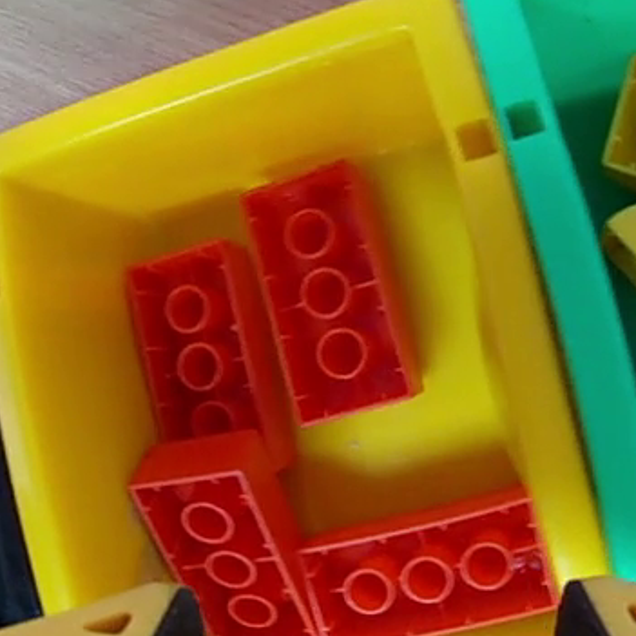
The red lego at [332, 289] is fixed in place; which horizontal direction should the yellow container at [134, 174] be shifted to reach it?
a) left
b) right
b) right
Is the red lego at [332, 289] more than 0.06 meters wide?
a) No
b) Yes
a) No
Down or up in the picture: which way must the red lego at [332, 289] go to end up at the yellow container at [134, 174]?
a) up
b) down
a) up
